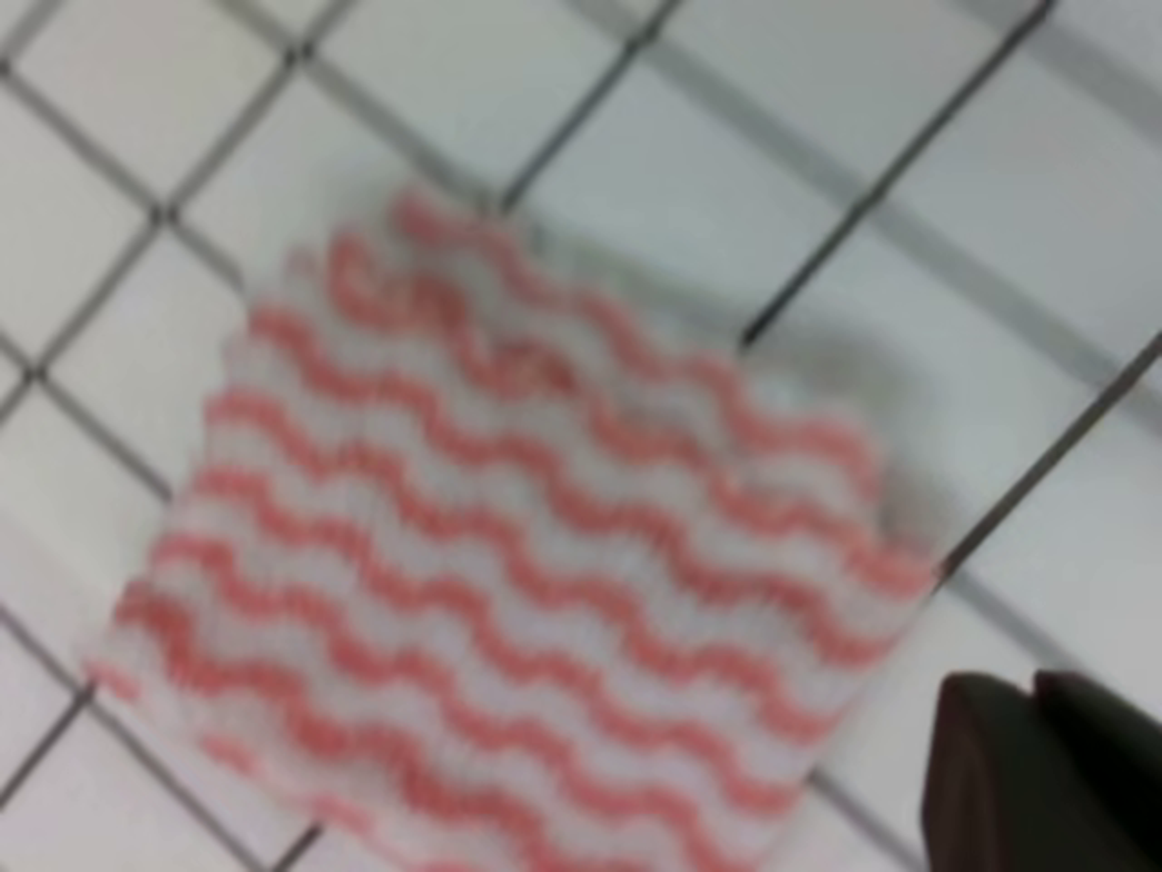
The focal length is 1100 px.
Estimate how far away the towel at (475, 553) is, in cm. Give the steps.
Actual size: about 13.8 cm
Endpoints: (214, 396), (816, 759)
Size in pixels = sqrt((816 - 214)^2 + (759 - 396)^2) = 703 px
Distance from the camera = focal length * actual size / size in pixels = 1100 * 13.8 / 703 = 21.6 cm
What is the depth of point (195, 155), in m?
0.228
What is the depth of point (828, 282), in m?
0.210
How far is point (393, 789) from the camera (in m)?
0.221
